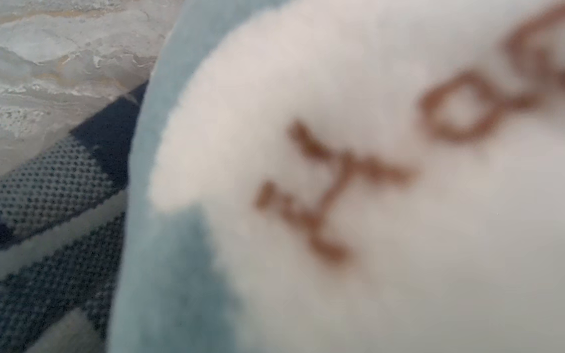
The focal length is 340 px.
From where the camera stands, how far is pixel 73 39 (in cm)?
18.3

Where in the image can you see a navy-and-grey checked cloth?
(37, 231)

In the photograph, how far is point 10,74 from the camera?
0.538 ft

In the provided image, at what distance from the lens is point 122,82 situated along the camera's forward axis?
19.6 centimetres

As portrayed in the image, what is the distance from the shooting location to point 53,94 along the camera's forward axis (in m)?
0.174

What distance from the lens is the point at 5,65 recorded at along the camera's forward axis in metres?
0.163

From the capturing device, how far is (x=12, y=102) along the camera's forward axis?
0.163 meters

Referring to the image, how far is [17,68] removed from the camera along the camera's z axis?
166mm

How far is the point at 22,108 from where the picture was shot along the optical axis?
0.541ft
